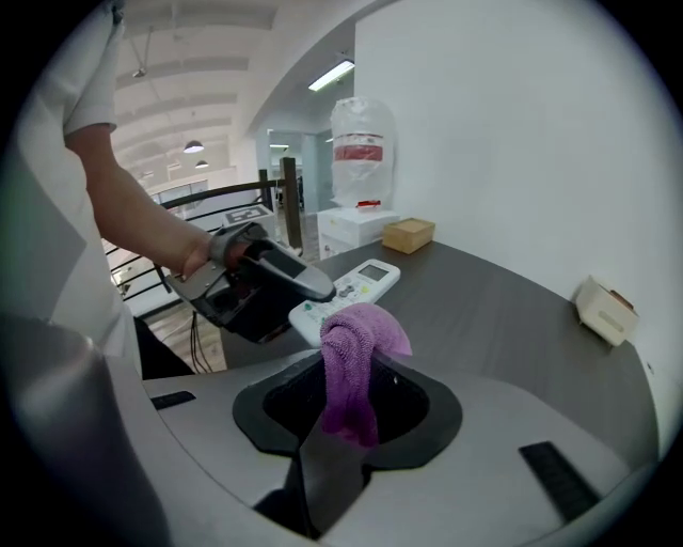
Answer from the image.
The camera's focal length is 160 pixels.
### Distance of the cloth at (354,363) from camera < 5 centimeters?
No

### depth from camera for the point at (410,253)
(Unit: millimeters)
Approx. 542 millimeters

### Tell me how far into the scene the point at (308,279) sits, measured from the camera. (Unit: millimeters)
Approx. 141 millimeters

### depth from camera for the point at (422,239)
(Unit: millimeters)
Approx. 578 millimeters

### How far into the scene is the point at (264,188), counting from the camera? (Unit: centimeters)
Approx. 162.7 centimeters

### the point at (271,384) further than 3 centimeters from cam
Yes

